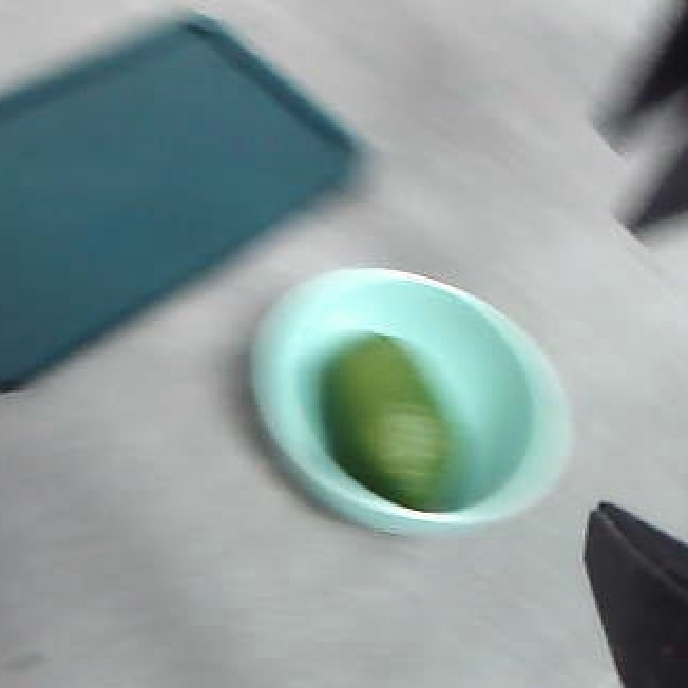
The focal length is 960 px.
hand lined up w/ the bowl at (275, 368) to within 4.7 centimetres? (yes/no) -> No.
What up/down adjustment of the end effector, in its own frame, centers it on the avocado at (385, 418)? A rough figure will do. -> Down by 11 centimetres.
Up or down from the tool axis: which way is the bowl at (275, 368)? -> Down.
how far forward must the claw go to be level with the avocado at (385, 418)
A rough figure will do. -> 26 centimetres.
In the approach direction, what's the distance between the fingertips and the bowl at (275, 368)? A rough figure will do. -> 28 centimetres.
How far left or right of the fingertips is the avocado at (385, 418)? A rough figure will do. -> Right by 6 centimetres.
